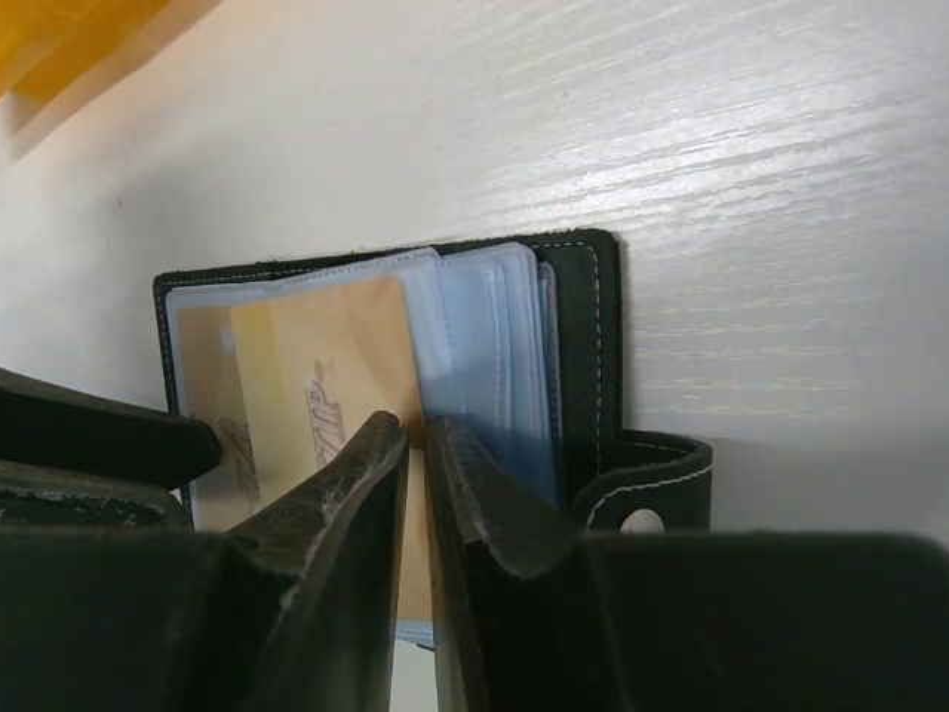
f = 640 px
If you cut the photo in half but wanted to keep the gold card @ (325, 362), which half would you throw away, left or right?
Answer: right
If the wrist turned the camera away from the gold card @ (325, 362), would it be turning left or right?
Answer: right
